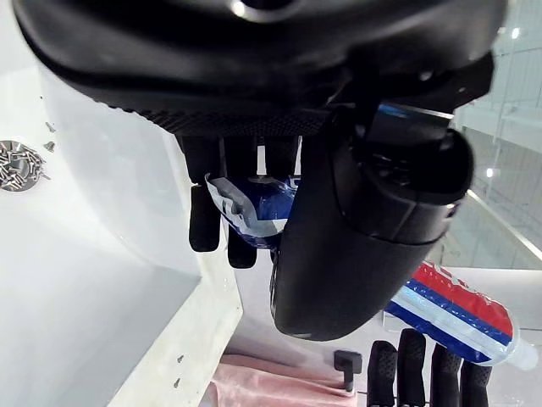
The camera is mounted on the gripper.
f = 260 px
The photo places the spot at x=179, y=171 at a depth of 39.2 cm.
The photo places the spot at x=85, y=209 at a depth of 38.5 cm.
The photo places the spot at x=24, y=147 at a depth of 32.2 cm.
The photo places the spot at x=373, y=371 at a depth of 18.0 cm.
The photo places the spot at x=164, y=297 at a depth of 39.2 cm.
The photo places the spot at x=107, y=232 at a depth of 40.4 cm.
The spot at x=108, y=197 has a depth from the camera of 39.4 cm.
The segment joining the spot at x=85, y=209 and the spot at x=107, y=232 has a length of 4.5 cm.
